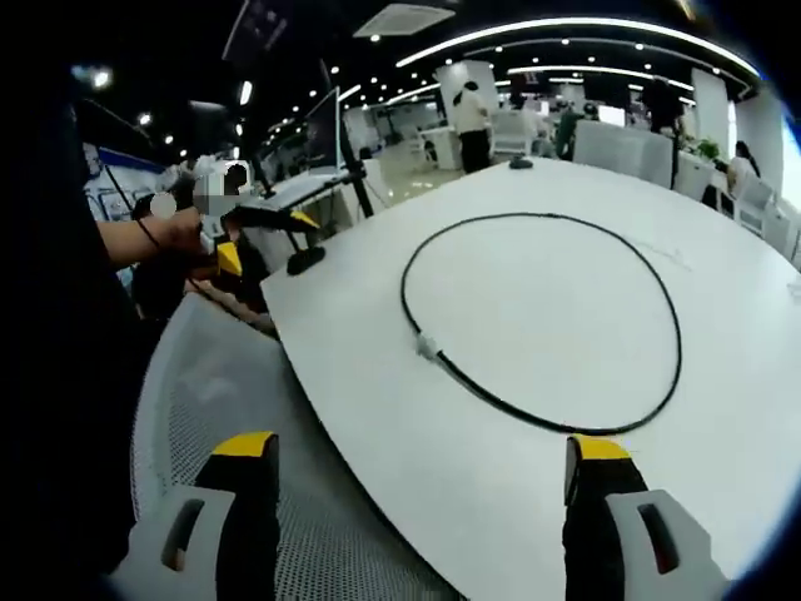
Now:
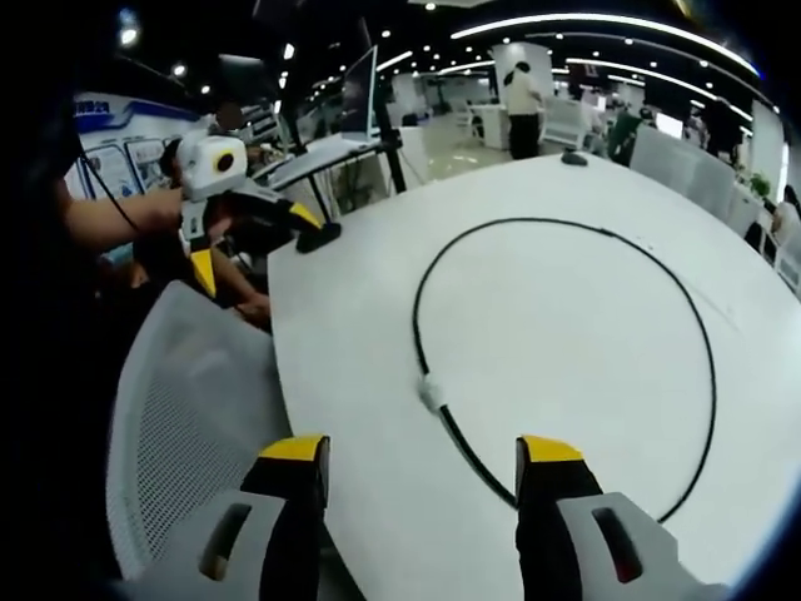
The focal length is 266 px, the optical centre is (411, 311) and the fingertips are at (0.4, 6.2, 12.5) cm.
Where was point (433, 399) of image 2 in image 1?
[432, 351]
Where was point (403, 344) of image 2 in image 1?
[397, 323]
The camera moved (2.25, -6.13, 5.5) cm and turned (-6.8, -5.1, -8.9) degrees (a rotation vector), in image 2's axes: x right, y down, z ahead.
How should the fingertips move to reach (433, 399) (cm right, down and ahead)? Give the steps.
Match in image 1: (432, 351)
Lens distortion: small
Corrected for the turn = (432, 351) rotated by (6.8, 5.1, 8.9) degrees = (452, 324)
Shift in y = 324 − 399 = -75 px
Pixels from centre = 324 − 311 = 13 px
Depth = (focal length × move down − pixels from centre × move ahead) ÷ shift = (266 × (-6.13) − 13 × 5.5) ÷ (-75) = (-1630.58 − 71.5) ÷ (-75) = -1702.08 ÷ (-75) = 22.7 cm
Right of the camera ≈ 2.0 cm
Down from the camera ≈ 7.8 cm
Offset = (right, down, depth) − fingertips = (2.0, 7.8, 22.7) − (0.4, 6.2, 12.5) = (1.6, 1.6, 10.2) cm
Is that point where the fingertips would close? no
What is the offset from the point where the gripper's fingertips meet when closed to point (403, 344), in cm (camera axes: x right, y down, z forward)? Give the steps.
Match in image 1: (397, 323)
Lens distortion: small
Corrected for the turn = (397, 323) rotated by (6.8, 5.1, 8.9) degrees = (421, 291)
Shift in y = 291 − 344 = -53 px
Pixels from centre = 291 − 311 = -20 px
Depth = (focal length × move down − pixels from centre × move ahead) ÷ shift = (266 × (-6.13) − (-20) × 5.5) ÷ (-53) = (-1630.58 − (-110)) ÷ (-53) = -1520.58 ÷ (-53) = 28.7 cm
Right of the camera = (x − centre x) × depth ÷ focal length = (403 − 411) × 28.7 ÷ 266 = -0.9 cm
Down from the camera = (y − centre y) × depth ÷ focal length = (344 − 311) × 28.7 ÷ 266 = 3.6 cm
Offset = (right, down, depth) − fingertips = (-0.9, 3.6, 28.7) − (0.4, 6.2, 12.5) = (-1.3, -2.6, 16.2) cm
Is that point where the fingertips would close? no
